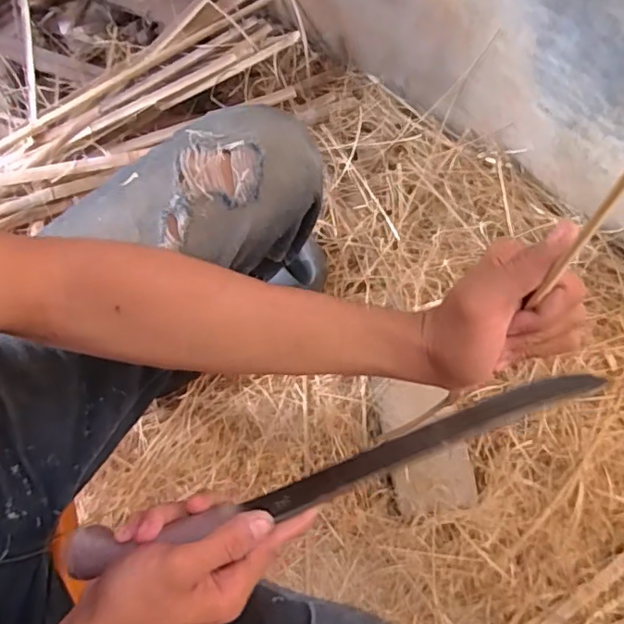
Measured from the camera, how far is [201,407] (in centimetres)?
83.1

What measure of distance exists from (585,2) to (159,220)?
19.68 inches

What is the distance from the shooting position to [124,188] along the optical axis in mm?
431

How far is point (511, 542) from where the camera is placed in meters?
0.703

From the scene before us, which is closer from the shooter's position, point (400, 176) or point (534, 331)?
point (534, 331)

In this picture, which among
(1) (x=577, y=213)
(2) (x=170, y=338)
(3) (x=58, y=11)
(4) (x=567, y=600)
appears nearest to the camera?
(2) (x=170, y=338)

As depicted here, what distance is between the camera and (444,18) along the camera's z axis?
74.5 cm

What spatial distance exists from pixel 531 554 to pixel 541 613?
0.227 ft

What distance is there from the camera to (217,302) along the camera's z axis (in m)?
0.366

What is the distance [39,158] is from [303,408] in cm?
57.0

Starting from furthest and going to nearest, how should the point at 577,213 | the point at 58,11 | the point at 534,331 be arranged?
the point at 58,11
the point at 577,213
the point at 534,331

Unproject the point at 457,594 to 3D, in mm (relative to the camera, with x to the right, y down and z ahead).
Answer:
(187, 363, 729)

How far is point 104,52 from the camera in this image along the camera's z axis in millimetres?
1001

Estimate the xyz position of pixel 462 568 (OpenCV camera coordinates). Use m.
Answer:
(0.192, 0.327, 0.723)

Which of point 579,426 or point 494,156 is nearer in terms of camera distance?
point 579,426

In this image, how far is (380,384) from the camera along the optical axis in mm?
784

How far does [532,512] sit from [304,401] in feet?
1.103

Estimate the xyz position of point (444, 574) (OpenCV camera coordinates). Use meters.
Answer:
(0.170, 0.335, 0.725)

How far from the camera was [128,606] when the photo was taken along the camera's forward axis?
0.346 m

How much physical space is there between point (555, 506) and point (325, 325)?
0.514 m

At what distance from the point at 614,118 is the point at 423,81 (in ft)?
0.991

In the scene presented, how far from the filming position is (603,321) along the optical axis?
2.679 ft

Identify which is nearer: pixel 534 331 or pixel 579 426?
pixel 534 331
